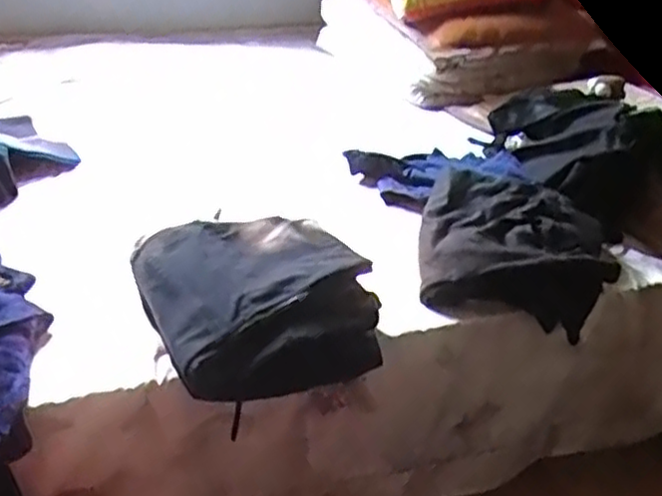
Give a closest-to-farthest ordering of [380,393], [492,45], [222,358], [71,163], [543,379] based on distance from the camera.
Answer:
[222,358] < [380,393] < [543,379] < [71,163] < [492,45]

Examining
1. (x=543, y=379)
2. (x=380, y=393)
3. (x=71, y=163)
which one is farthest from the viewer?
(x=71, y=163)

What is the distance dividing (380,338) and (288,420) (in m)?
0.136

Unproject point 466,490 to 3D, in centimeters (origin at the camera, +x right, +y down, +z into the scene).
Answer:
(18.5, 33.2, 94.6)

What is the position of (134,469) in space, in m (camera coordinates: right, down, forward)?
(-0.203, 0.229, 0.715)

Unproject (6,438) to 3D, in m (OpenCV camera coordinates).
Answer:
(-0.278, 0.163, 0.592)

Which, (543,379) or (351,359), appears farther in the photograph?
(543,379)

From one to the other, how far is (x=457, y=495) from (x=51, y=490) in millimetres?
523

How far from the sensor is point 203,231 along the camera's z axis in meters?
0.782

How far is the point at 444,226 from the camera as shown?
0.919 meters

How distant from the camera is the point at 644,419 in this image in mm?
1026

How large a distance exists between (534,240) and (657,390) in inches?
13.09

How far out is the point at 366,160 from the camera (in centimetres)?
114.0

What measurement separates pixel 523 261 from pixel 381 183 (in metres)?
0.337

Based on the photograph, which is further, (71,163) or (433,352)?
(71,163)

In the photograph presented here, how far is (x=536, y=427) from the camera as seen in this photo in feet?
3.078

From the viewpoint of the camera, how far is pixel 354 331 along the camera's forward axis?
0.711m

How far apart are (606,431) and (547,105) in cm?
52.4

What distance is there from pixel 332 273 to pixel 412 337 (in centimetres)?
12.4

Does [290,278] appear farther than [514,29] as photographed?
No

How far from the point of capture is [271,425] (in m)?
0.755

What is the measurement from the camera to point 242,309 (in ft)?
2.260

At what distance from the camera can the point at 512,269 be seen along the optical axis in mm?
823
